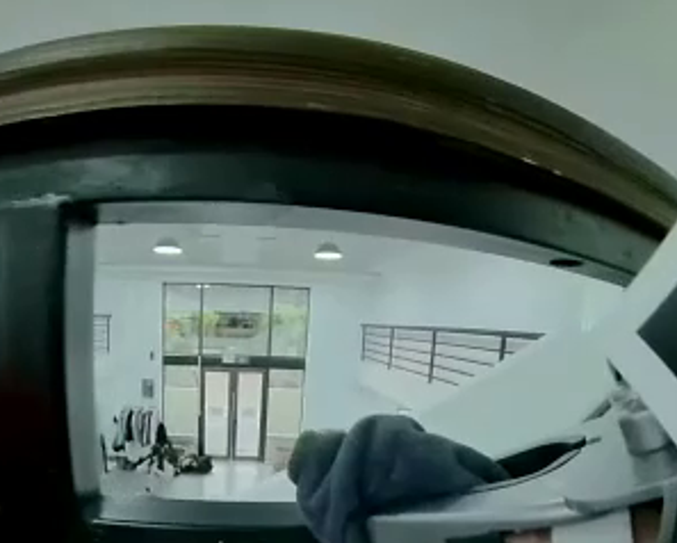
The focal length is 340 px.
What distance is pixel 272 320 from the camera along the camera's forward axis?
26.160 feet

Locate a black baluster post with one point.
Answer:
[23,388]

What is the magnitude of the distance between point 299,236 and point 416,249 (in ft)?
7.497

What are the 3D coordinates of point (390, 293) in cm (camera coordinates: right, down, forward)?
(107.2, 42.2, 732.3)

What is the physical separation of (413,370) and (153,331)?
5.557 metres

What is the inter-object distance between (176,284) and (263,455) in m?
4.680

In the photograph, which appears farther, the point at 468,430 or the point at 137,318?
the point at 137,318

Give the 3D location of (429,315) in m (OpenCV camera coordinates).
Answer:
(1.490, 0.678, 5.766)

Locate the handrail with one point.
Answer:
(194,71)

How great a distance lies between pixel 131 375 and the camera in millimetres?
6592

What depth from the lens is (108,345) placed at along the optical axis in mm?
6479

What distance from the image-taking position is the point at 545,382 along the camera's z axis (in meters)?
2.027

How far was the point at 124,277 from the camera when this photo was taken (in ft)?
22.636

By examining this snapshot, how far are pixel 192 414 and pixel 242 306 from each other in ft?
9.384

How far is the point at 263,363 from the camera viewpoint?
7767 millimetres

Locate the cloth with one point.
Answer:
(388, 484)

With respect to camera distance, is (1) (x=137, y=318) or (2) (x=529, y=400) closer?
(2) (x=529, y=400)

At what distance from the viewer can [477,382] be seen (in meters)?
1.902

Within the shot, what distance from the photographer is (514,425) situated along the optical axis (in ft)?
6.308
